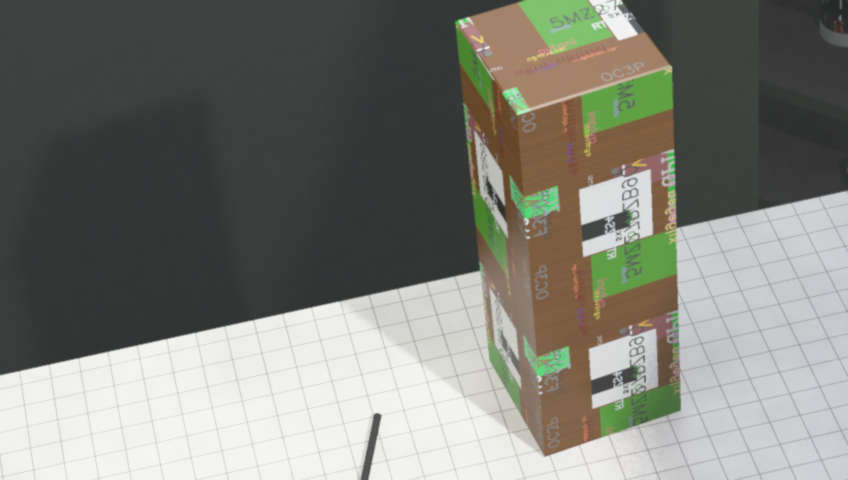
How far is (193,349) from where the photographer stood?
1198 millimetres

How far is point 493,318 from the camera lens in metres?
1.139

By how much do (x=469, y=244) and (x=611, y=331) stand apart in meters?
0.568

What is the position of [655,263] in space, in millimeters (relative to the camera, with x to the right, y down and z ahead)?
(101, 10, 1072)

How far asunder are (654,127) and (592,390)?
5.71 inches

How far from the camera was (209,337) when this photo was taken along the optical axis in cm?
120.4

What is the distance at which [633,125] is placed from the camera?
1.016 meters

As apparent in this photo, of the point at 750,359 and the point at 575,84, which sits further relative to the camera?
the point at 750,359

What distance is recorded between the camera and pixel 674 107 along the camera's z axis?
1614 millimetres

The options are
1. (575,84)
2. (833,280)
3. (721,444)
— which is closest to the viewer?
(575,84)

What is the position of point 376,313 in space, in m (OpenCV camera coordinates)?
(-0.023, 0.036, 1.206)

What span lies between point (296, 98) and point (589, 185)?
1.764 feet

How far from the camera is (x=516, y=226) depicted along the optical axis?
3.429 feet

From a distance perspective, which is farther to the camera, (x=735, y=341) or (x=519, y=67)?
(x=735, y=341)

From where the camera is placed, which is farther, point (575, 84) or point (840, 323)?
point (840, 323)

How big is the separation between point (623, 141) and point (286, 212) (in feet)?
1.986

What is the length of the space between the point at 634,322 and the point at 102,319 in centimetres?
61.5

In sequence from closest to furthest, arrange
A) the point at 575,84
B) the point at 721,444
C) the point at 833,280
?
the point at 575,84, the point at 721,444, the point at 833,280

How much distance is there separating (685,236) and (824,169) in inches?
46.61

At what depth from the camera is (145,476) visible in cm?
113.9

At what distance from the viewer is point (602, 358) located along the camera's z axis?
1.097 metres

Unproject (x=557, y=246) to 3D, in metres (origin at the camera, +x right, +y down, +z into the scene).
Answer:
(0.056, 0.003, 1.044)

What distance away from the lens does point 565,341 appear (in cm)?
108.2
